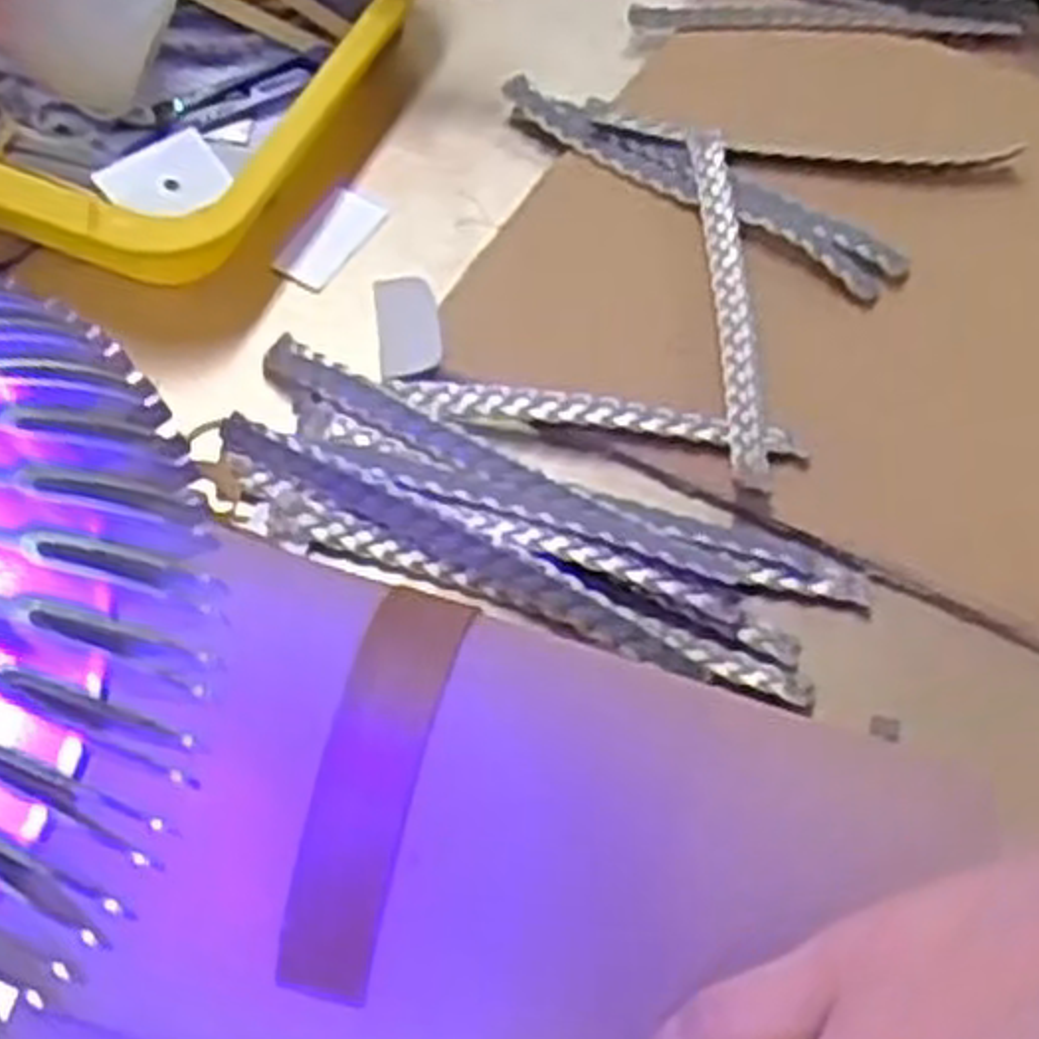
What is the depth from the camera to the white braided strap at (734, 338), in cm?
51.9
